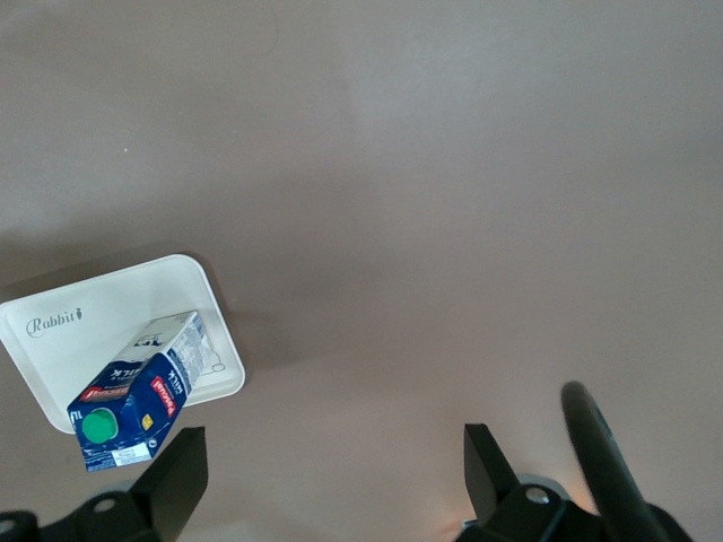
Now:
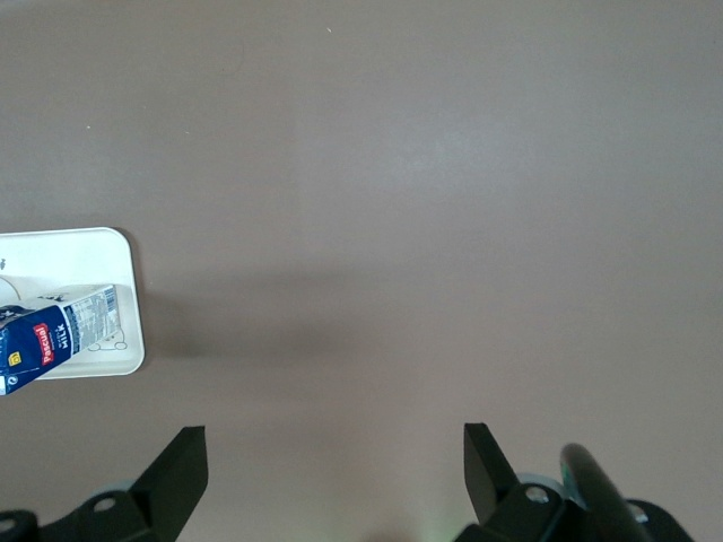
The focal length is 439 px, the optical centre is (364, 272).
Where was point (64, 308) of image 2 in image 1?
[168, 353]
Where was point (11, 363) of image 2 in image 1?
[146, 426]
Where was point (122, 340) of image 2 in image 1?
[218, 362]
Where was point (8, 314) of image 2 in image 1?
[117, 373]
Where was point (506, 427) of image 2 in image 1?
[622, 365]
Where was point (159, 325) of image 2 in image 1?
[252, 339]
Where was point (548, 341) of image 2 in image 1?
[658, 272]
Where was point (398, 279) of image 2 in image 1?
[492, 241]
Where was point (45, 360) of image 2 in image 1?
[170, 412]
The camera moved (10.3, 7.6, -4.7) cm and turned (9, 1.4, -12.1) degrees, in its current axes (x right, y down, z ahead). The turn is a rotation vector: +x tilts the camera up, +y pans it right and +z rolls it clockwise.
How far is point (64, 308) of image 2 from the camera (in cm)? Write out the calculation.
Same point in image 1: (168, 353)
Lens distortion: small
Corrected for the turn = (168, 353) rotated by (-9, -1.4, 12.1) degrees = (127, 381)
Parallax in y = 381 - 308 = 73 px
Pixels from centre = 381 - 272 = 109 px
Depth = (focal length · move down - pixels from centre · move ahead) / parallax = (439 · 7.6 - 109 · (-4.7)) / 73 = (3336.4 - (-512.3)) / 73 = 3848.7 / 73 = 52.7 cm
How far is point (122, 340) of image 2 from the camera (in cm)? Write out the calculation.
Same point in image 1: (218, 362)
Lens distortion: small
Corrected for the turn = (218, 362) rotated by (-9, -1.4, 12.1) degrees = (176, 401)
Parallax in y = 401 - 340 = 61 px
Pixels from centre = 401 - 272 = 129 px
Depth = (focal length · move down - pixels from centre · move ahead) / parallax = (439 · 7.6 - 129 · (-4.7)) / 61 = (3336.4 - (-606.3)) / 61 = 3942.7 / 61 = 64.6 cm
